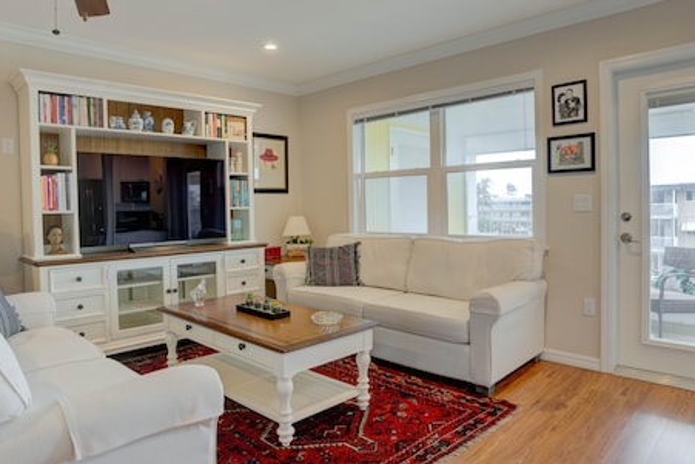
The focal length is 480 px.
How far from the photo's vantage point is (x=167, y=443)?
1489 mm

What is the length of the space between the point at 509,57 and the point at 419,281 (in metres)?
1.85

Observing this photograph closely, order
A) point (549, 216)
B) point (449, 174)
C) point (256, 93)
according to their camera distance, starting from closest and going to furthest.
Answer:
point (549, 216) → point (449, 174) → point (256, 93)

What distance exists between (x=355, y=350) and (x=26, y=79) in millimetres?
2816

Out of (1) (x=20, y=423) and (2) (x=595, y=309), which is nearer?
(1) (x=20, y=423)

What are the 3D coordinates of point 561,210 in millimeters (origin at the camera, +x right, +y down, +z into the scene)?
(1523, -157, 3440)

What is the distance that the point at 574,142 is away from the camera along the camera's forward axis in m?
3.34

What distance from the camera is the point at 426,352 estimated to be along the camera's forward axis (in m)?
3.17

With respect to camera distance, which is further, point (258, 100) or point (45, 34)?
point (258, 100)

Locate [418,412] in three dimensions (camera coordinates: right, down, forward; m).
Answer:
(0.39, 0.99, 2.69)

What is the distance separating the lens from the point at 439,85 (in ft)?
13.4

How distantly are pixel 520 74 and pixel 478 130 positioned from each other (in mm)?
540

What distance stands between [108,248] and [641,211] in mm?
3893

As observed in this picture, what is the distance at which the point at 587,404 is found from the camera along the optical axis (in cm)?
280

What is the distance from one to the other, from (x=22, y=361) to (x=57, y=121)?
192cm

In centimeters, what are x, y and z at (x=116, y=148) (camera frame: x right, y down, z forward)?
(-192, -69, 394)

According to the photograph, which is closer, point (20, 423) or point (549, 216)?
point (20, 423)

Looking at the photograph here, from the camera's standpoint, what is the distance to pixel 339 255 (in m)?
4.09

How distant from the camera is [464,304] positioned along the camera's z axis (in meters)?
3.39

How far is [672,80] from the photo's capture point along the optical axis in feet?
9.73

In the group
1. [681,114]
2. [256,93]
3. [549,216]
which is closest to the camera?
[681,114]

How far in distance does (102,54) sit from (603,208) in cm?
397

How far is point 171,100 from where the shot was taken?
388cm
